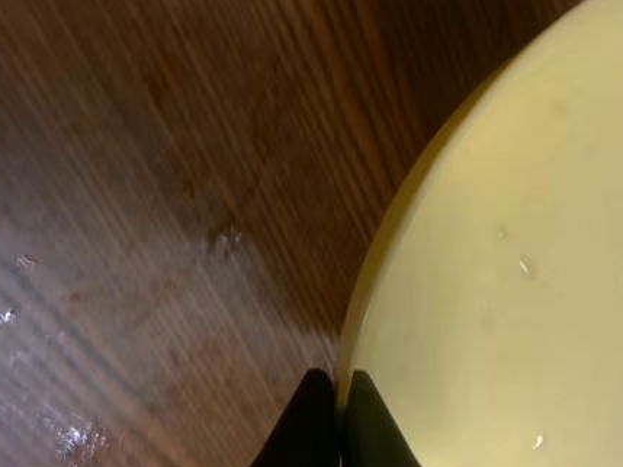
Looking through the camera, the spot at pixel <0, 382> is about 19.9 cm away.
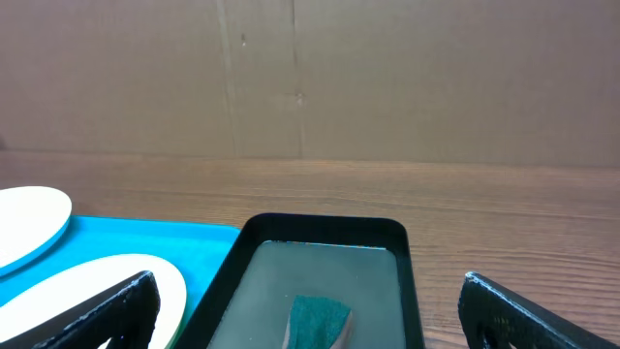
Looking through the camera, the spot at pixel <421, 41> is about 52.2 cm away.
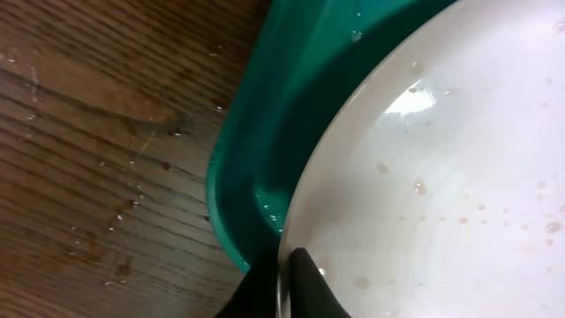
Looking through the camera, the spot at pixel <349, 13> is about 9.2 cm away.
